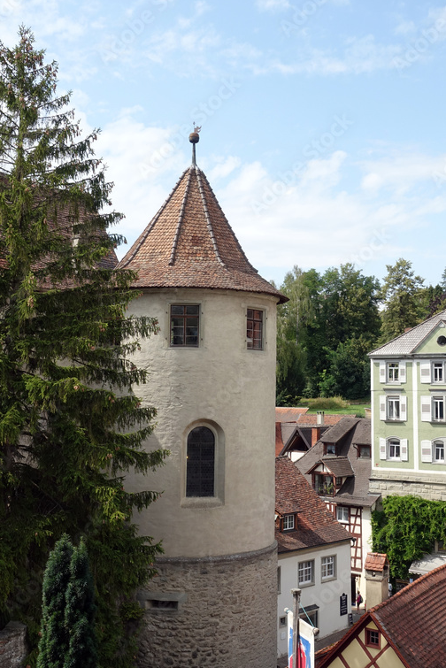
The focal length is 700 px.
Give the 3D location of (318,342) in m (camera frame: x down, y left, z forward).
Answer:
(0.96, -10.40, 76.21)

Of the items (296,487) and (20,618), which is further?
(296,487)

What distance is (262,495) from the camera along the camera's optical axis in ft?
54.7

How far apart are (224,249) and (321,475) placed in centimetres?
2189

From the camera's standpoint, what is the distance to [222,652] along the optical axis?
15456 mm

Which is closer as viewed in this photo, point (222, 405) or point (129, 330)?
point (129, 330)

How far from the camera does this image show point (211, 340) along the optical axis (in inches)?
634

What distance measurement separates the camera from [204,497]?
1594cm

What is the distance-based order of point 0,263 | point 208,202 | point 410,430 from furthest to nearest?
point 410,430, point 208,202, point 0,263

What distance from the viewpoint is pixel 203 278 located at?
16.1 metres

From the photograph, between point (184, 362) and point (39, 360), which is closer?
point (39, 360)

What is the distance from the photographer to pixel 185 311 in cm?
1623

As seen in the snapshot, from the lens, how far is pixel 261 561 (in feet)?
53.6

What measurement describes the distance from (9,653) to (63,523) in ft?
6.77

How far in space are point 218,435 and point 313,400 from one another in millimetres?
54426

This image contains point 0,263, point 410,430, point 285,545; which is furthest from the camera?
point 410,430

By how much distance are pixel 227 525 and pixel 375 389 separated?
22310 mm

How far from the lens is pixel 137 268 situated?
16.8m

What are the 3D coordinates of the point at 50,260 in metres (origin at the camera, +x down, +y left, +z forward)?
(-1.78, 4.15, 16.90)

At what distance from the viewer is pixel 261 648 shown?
16174 millimetres

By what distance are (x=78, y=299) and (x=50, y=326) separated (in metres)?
0.77

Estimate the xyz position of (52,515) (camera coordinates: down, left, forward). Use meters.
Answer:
(3.03, 2.84, 11.84)

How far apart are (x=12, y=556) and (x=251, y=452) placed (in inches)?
268
